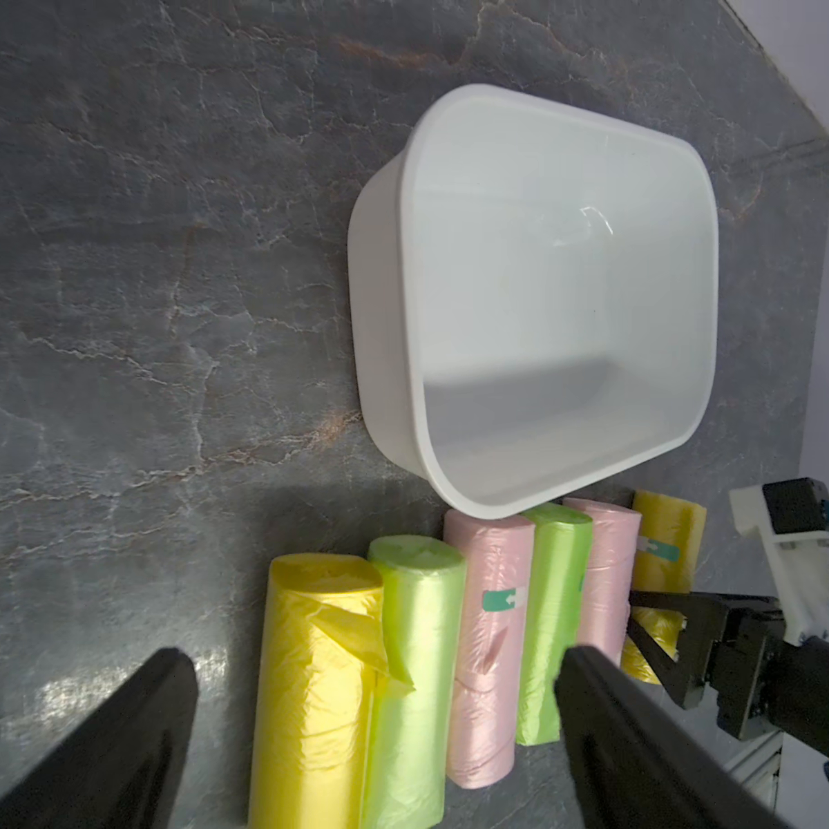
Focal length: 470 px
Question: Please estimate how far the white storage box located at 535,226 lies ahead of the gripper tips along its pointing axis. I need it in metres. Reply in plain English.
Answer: In the pointing direction, the distance still to close between the jaws and the white storage box located at 535,226 is 0.247 m.

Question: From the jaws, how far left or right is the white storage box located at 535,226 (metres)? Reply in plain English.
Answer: Measured sideways from the fingers, the position of the white storage box located at 535,226 is 0.106 m to the right.

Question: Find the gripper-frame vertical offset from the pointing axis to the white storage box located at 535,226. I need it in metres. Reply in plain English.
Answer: In the wrist camera image, the vertical offset of the white storage box located at 535,226 from the gripper's pointing line is 0.052 m up.

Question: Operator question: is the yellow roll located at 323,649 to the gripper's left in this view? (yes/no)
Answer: Yes.

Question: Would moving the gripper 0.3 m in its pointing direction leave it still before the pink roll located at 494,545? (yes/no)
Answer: No.

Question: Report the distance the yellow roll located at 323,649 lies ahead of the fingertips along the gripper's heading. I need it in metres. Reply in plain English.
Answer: In the gripper's forward direction, the gap from the tips to the yellow roll located at 323,649 measures 0.063 m.

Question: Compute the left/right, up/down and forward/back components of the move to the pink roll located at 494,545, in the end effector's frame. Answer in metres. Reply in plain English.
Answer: In the gripper frame, the offset from the fingertips to the pink roll located at 494,545 is 0.065 m to the right, 0.079 m down and 0.123 m forward.

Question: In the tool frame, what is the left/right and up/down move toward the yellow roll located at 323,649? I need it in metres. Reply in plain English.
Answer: The alignment correction needed for the yellow roll located at 323,649 in gripper coordinates is 0.017 m to the left and 0.075 m down.

